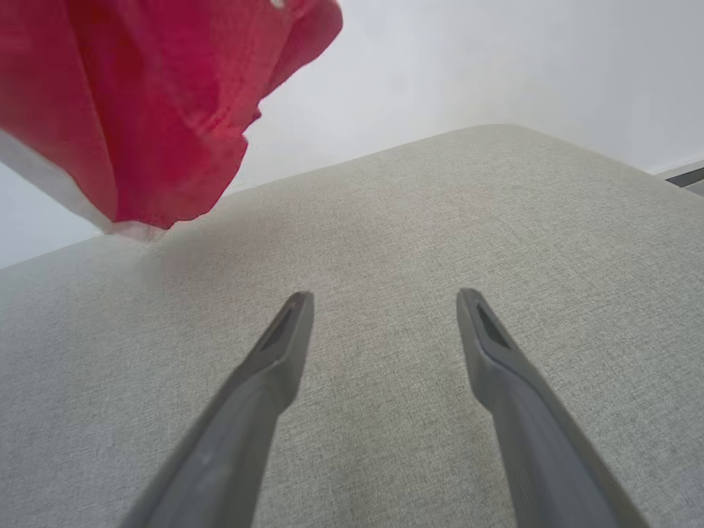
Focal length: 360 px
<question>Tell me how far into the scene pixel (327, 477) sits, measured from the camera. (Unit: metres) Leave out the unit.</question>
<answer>0.156</answer>
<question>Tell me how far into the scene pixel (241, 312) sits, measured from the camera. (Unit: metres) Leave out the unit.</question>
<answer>0.251</answer>
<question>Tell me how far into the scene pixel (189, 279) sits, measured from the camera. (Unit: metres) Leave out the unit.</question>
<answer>0.299</answer>
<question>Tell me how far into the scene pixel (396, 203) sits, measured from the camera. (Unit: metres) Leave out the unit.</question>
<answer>0.325</answer>
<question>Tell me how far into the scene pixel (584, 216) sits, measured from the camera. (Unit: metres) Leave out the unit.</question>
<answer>0.251</answer>
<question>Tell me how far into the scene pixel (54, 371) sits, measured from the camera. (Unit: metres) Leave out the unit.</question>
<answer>0.249</answer>
